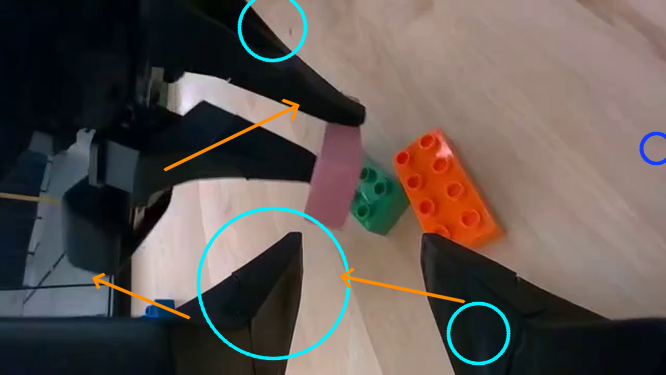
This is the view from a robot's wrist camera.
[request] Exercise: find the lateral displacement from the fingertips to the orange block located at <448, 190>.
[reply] 0.045 m to the right
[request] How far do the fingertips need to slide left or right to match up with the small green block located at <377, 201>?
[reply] 0.013 m to the right
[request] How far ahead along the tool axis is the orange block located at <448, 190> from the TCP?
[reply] 0.060 m
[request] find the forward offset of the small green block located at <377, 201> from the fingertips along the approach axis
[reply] 0.083 m
